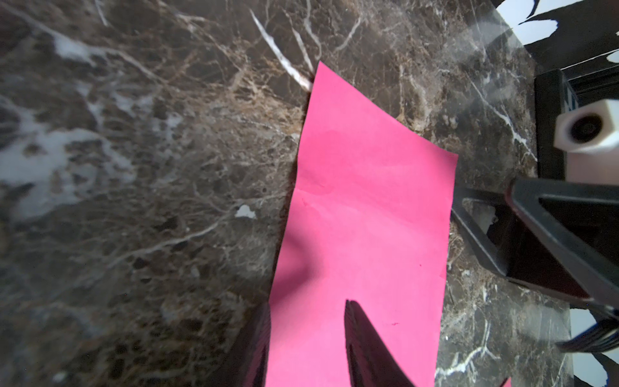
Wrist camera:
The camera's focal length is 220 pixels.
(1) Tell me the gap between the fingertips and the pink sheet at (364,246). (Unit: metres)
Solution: About 0.051 metres.
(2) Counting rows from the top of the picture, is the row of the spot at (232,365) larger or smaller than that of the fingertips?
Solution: Larger.
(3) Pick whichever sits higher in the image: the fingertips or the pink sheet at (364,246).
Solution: The pink sheet at (364,246).
